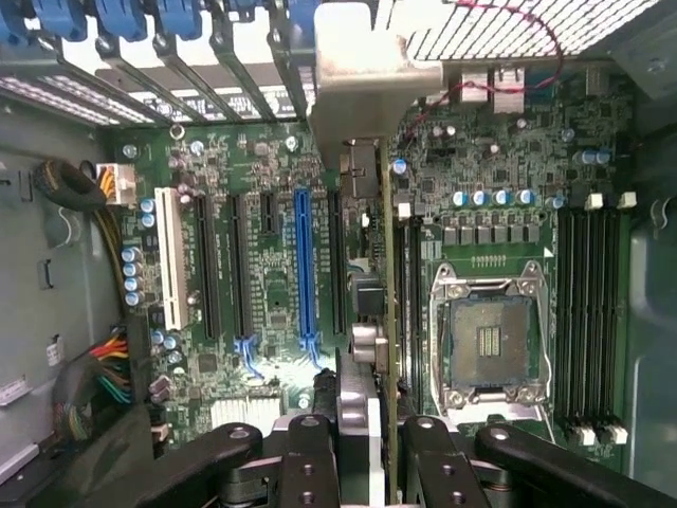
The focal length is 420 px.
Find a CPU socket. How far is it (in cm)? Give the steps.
Location: (492, 340)
Opposite edges: (486, 278), (491, 403)
Span in pixels = sqrt((491 - 486)**2 + (403 - 278)**2) = 125 px
Physical span ~ 8.1 cm
Depth = focal length * physical span / span in pixels = 420 * 8.1 / 125 = 27.2 cm
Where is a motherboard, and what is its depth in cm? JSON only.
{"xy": [263, 276], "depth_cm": 26.3}
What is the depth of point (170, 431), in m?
0.27
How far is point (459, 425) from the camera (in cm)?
27.0
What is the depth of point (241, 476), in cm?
9.1
